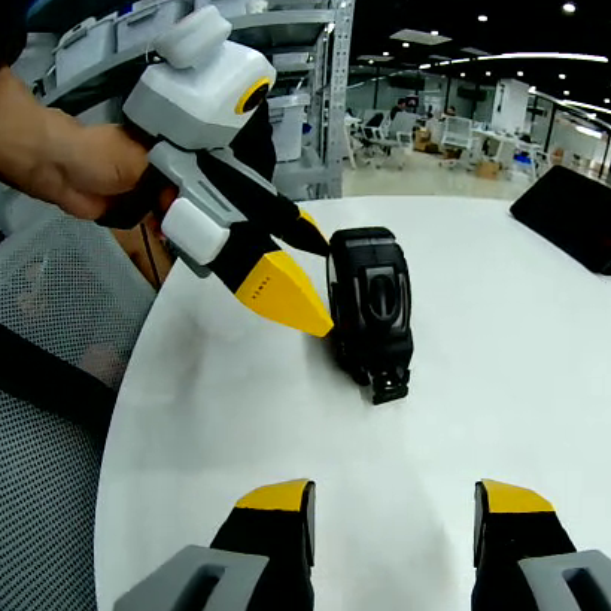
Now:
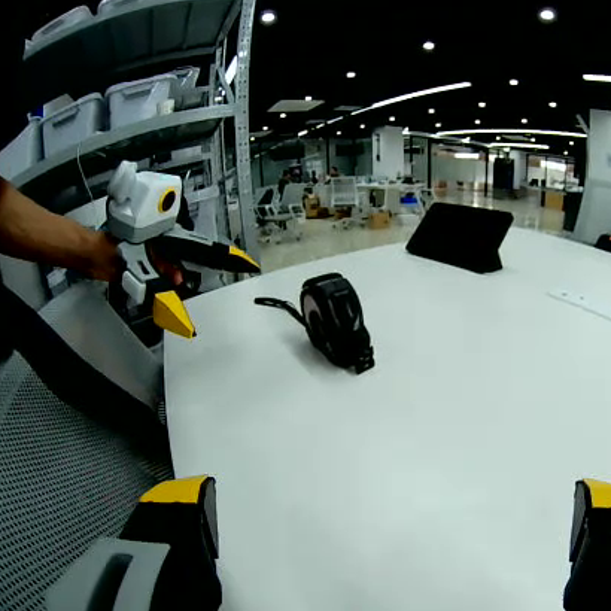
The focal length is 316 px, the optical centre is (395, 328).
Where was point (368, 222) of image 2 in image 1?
[476, 169]
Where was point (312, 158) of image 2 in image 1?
[431, 93]
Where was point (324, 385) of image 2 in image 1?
[316, 409]
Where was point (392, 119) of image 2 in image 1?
[520, 74]
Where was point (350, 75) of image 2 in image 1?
[482, 18]
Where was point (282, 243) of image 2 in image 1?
[382, 168]
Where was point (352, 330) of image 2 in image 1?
[386, 335]
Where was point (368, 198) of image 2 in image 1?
[481, 145]
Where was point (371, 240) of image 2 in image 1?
[475, 188]
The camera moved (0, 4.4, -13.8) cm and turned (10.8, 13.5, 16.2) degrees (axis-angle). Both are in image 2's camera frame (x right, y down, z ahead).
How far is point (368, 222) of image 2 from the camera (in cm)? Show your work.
Same point in image 1: (476, 169)
Lens distortion: too large to triangulate
Depth by eye ≈ 432.5 cm
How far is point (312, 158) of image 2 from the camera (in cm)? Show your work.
Same point in image 1: (431, 93)
Lens distortion: too large to triangulate
Depth by eye ≈ 486.7 cm
